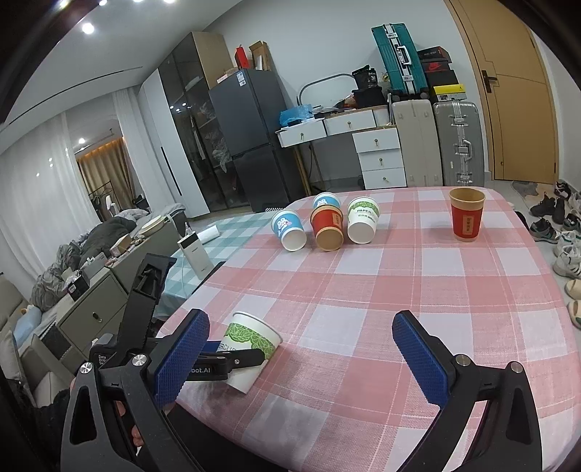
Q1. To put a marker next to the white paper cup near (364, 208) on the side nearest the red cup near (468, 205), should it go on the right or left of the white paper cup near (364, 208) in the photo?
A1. right

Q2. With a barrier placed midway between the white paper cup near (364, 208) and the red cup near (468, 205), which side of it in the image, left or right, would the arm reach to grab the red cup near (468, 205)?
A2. right

